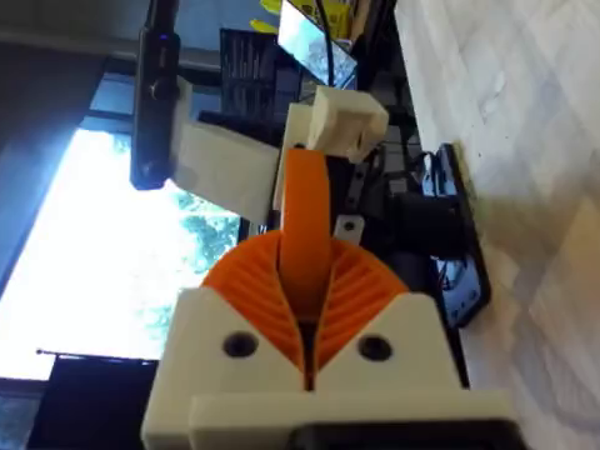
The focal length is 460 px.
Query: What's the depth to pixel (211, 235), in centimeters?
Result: 279.5 centimeters
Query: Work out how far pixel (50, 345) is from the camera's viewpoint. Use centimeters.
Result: 224.2 centimeters
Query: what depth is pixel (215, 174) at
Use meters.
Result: 0.348 meters
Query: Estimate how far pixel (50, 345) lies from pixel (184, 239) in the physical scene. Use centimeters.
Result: 89.1 centimeters
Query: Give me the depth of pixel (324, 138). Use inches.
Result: 10.2 inches
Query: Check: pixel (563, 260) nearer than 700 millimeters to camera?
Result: yes
